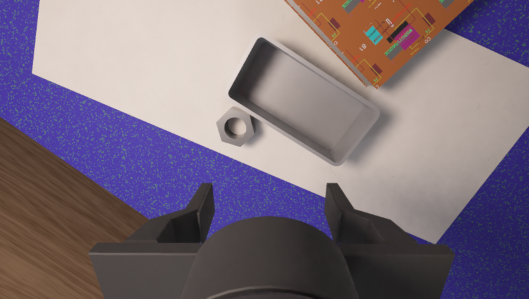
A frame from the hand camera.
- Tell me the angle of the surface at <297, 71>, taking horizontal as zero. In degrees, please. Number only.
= 0
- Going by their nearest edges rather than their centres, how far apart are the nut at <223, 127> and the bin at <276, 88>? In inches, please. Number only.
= 0.3
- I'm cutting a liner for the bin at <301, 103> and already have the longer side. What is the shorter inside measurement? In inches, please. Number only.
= 2.4
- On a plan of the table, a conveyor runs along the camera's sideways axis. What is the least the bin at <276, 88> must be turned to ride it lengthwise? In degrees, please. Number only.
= 31
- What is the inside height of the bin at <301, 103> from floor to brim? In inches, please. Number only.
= 1.7
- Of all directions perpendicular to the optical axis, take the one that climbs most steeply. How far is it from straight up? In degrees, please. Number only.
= 72
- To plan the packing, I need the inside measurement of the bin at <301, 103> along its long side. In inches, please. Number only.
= 5.1
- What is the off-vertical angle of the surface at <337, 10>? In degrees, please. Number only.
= 90
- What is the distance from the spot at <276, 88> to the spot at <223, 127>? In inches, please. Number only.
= 2.8
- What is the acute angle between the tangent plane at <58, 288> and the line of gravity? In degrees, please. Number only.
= 0
